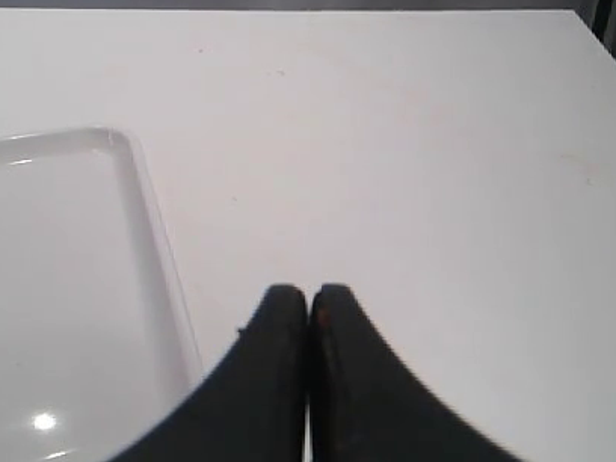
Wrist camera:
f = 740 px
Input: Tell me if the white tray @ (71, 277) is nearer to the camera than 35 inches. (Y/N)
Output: Y
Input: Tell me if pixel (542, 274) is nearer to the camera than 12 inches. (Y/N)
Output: N
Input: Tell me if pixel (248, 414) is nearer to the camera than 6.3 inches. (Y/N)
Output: Y
